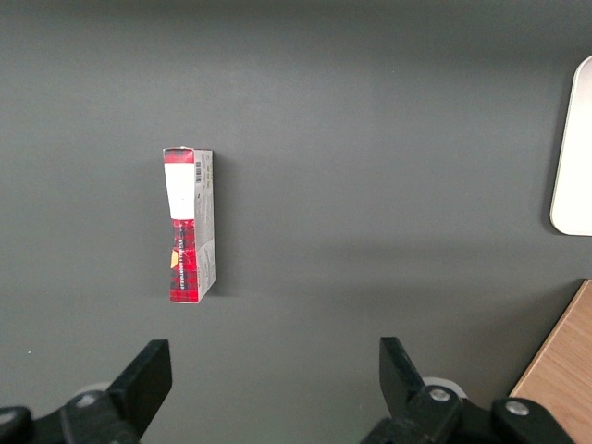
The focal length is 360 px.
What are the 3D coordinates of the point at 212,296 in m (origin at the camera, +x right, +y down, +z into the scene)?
(-0.138, 0.111, 0.572)

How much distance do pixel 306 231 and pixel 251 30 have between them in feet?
0.968

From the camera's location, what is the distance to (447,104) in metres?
0.508

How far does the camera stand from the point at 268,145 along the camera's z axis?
523 mm

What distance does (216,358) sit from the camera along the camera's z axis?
595 millimetres

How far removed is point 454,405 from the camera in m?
0.092

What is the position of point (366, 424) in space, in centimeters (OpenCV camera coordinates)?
(12.7, 36.7, 66.3)

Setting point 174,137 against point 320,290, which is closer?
point 174,137

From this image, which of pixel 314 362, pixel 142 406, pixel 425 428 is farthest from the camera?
pixel 314 362

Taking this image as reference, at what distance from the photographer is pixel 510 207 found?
53.9 centimetres

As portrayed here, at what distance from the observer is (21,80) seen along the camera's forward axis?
506 millimetres

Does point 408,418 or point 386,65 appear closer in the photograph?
point 408,418

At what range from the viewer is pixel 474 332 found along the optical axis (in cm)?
58.1

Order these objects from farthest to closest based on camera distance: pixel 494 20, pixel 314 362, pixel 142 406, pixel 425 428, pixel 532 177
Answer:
1. pixel 314 362
2. pixel 532 177
3. pixel 494 20
4. pixel 142 406
5. pixel 425 428

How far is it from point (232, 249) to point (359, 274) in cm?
20.2

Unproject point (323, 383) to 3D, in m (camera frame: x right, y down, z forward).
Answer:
(0.042, 0.265, 0.606)

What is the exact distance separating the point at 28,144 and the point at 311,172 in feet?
1.370

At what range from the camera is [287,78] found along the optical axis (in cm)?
50.3

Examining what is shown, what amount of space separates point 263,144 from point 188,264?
0.200m

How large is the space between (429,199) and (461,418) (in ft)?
1.568

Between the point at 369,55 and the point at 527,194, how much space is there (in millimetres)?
313

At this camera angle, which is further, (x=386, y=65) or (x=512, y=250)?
(x=512, y=250)

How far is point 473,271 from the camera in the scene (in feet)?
1.836
